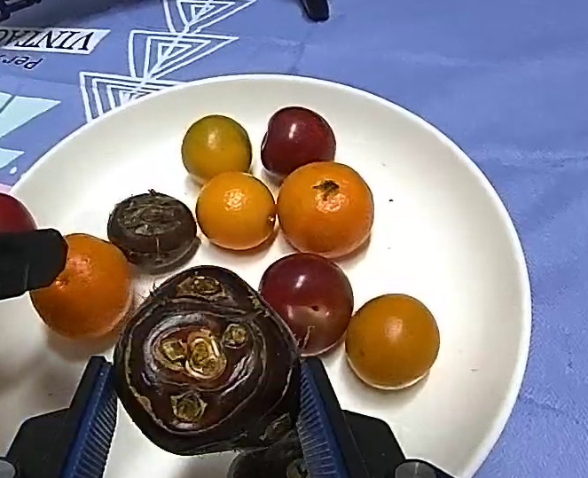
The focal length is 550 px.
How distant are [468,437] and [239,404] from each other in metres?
0.113

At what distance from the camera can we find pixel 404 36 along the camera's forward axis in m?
0.369

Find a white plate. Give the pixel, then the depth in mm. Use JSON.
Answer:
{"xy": [471, 180], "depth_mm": 247}

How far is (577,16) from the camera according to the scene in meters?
0.374

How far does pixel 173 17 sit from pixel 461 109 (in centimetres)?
24.5

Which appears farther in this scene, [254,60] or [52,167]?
[254,60]

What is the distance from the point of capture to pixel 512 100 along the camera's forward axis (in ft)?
1.045

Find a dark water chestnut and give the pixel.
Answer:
(205, 362)

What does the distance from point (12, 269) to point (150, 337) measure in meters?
0.052

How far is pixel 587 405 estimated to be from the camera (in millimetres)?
206

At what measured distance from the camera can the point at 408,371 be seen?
0.648 ft

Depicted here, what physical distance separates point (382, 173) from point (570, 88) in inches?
6.32

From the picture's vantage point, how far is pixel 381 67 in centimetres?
34.8

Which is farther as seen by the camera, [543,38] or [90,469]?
[543,38]

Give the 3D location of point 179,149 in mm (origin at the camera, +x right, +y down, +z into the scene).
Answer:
(-63, -50, 296)

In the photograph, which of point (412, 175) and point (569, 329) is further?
point (412, 175)

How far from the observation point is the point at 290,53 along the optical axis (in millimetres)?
368

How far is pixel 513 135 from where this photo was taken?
11.83 inches

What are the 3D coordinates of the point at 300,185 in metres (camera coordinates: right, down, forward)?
(0.003, -0.023, 0.239)
